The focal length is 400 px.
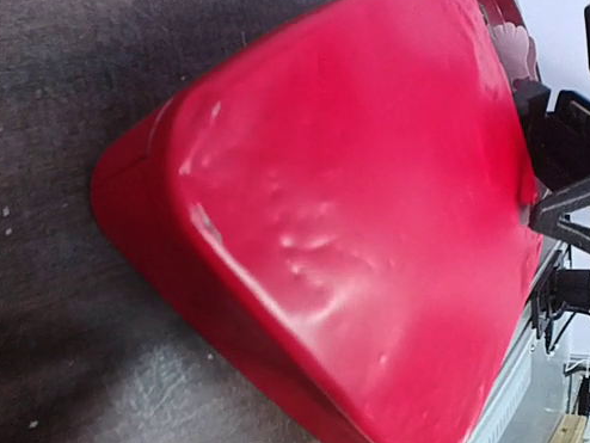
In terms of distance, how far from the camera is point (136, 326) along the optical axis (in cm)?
12.4

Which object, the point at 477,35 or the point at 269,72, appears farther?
the point at 477,35

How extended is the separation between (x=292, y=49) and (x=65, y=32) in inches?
3.27

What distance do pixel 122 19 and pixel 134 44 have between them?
0.037 feet

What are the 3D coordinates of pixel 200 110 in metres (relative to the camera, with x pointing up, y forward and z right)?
(0.021, 0.074, -0.018)

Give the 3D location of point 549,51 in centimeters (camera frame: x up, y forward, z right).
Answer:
(31.1, 56.8, 43.9)

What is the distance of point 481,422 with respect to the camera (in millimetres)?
310

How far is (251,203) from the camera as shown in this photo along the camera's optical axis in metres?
0.081

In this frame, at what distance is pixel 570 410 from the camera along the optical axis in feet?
2.555

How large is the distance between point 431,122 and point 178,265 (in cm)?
9.3

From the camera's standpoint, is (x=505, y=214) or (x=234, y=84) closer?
(x=234, y=84)

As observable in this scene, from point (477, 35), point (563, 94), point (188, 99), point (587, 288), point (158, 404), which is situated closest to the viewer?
point (188, 99)

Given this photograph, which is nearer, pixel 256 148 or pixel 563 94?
pixel 256 148

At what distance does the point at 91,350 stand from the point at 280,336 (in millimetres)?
69

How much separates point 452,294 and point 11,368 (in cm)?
14.7

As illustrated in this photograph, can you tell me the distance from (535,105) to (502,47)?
179mm

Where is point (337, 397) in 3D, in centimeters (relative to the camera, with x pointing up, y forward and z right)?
(-4.6, 9.7, 1.1)

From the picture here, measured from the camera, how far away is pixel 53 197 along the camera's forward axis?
10.9cm

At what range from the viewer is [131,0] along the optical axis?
127mm

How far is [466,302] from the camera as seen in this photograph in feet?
0.457

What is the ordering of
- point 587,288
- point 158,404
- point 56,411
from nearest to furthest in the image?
point 56,411 < point 158,404 < point 587,288

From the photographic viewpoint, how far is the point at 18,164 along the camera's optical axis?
0.333 feet

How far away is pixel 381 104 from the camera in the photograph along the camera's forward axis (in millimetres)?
110
